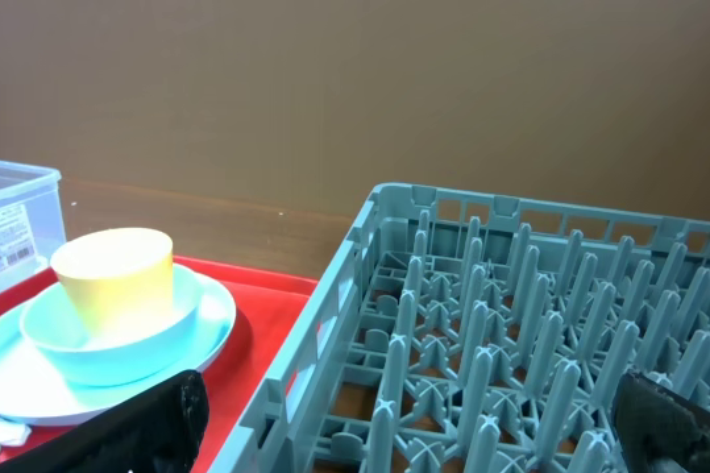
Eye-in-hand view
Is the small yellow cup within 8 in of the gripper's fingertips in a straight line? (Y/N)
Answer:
N
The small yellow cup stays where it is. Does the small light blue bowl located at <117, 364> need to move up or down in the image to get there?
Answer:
up
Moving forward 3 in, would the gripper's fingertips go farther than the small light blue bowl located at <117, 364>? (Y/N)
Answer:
N
